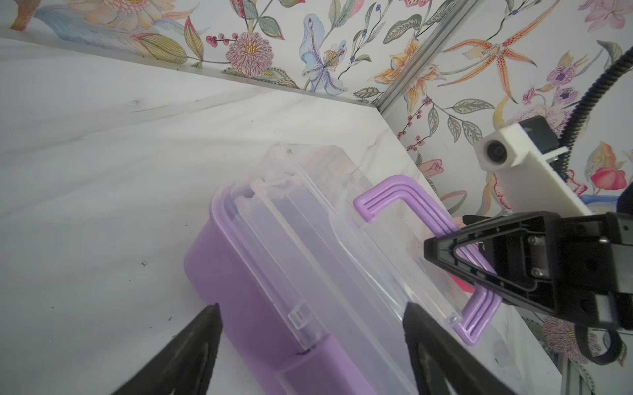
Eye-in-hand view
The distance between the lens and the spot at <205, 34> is 14.6 in.
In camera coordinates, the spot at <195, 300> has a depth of 8.2 in.
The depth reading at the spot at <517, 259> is 6.5 in.
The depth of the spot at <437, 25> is 22.9 in.
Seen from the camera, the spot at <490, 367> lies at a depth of 13.9 in.
